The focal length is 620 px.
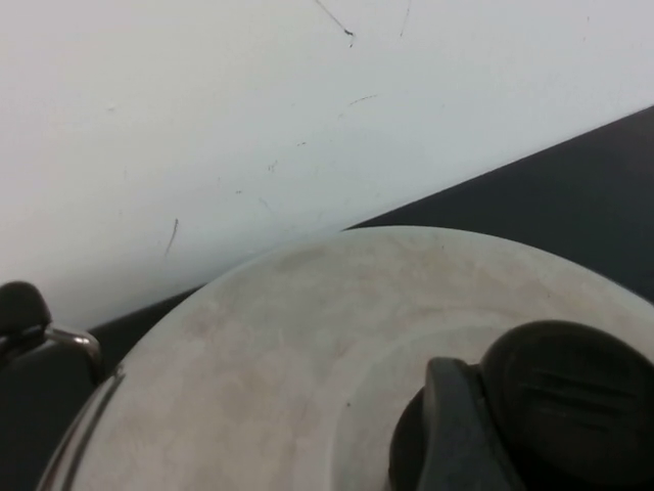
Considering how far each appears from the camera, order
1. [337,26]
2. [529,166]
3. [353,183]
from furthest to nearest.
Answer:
1. [529,166]
2. [353,183]
3. [337,26]

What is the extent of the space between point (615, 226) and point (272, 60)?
0.995ft

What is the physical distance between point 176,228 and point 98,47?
0.117 m

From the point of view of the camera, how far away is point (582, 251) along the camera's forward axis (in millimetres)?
454

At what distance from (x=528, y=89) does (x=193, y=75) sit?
271 millimetres

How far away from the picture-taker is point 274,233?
0.409m

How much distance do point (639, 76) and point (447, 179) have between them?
21.2 cm

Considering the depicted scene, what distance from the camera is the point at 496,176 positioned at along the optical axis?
505 mm

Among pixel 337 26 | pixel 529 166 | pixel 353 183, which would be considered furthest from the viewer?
pixel 529 166

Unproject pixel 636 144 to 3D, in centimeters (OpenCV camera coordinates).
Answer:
(28.1, -9.8, 55.9)

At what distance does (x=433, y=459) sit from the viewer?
0.259ft

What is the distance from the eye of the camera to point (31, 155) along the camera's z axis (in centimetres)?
28.8

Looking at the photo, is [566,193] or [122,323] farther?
[566,193]

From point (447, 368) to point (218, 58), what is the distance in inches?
9.59

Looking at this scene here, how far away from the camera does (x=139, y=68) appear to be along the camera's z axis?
11.39 inches

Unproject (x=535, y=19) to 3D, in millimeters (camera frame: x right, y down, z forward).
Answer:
(144, -158, 420)

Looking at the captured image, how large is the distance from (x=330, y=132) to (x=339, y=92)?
0.086ft

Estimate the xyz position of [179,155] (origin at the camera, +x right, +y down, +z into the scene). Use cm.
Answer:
(-7.7, -5.2, 33.1)

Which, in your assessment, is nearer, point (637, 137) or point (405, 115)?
point (405, 115)

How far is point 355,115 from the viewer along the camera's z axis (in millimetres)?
383

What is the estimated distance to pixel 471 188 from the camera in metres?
0.491

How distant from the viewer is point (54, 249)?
1.070 feet
